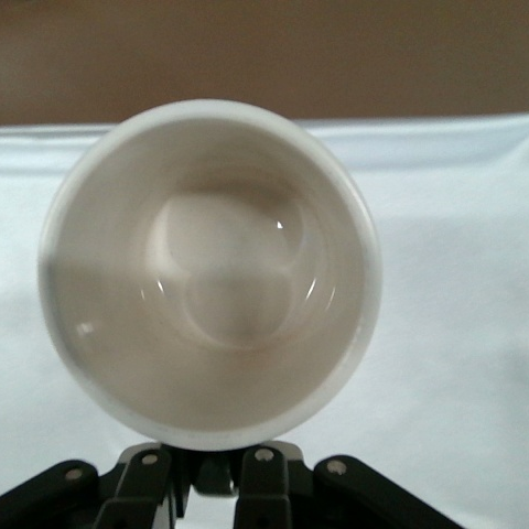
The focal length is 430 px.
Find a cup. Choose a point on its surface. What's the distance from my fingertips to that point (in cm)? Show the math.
Where the fingertips would meet: at (217, 421), depth ≈ 16.4 cm
Cup: at (209, 254), depth ≈ 19.2 cm
Forward = object depth - fingertip depth = 19.2 - 16.4 = 2.8 cm
Right of the fingertips ≈ -0.5 cm
Down from the fingertips ≈ -6.5 cm
Total distance = √(forward² + right² + down²) = √(2.8² + (-0.5)² + (-6.5)²) = 7.1 cm
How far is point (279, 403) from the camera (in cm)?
14.5
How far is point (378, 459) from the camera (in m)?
0.258
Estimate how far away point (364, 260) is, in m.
0.189
